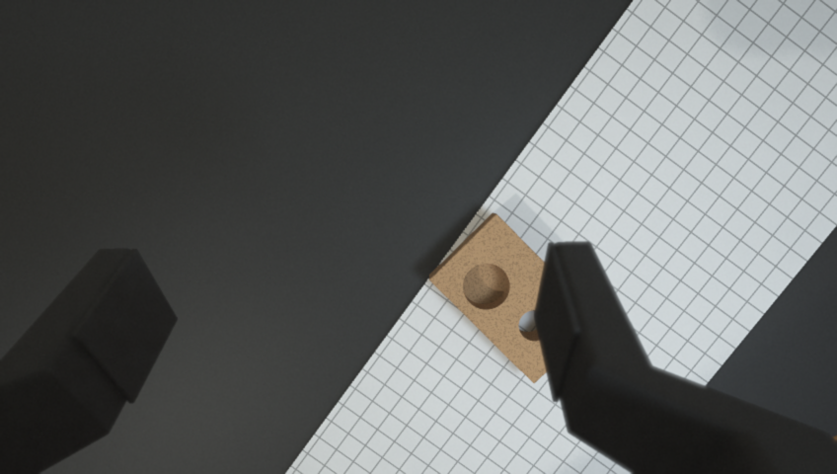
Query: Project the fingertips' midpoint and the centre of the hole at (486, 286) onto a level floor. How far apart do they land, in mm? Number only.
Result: 69
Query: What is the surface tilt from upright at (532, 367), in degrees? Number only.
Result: 90
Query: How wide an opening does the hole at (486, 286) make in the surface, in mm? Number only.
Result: 32
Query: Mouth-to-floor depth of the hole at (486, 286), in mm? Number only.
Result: 17
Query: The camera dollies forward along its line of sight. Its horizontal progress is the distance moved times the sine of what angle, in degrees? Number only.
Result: 5
